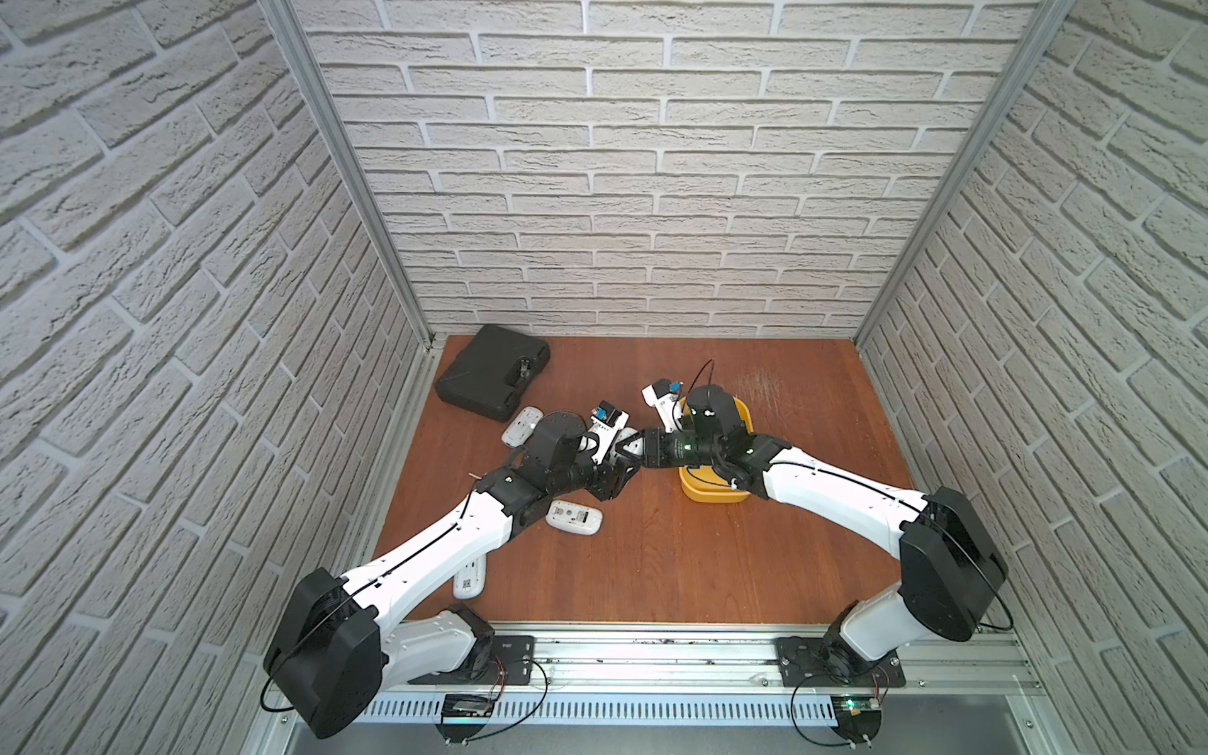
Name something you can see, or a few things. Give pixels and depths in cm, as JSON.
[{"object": "black carrying case", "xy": [487, 377], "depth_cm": 107.0}, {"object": "white mouse", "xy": [470, 584], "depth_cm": 81.5}, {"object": "aluminium base rail", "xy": [667, 674], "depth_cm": 75.2}]
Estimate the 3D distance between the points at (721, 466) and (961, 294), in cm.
66.3
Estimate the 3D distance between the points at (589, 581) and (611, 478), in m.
0.26
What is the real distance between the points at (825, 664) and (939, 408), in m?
0.57
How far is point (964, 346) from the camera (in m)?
0.89
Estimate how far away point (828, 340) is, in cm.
124.3
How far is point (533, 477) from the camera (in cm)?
61.3
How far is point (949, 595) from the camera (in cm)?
43.4
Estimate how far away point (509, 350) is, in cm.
113.3
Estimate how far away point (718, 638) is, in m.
0.79
